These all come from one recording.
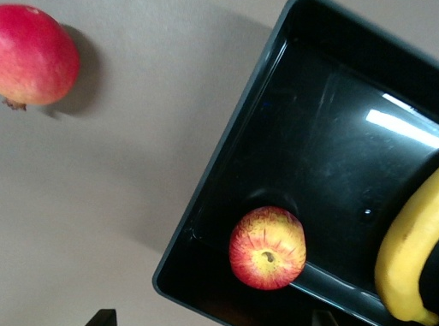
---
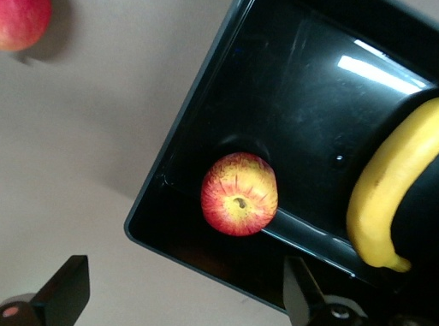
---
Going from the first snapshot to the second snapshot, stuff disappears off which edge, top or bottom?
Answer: top
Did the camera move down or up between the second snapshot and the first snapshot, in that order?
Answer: up
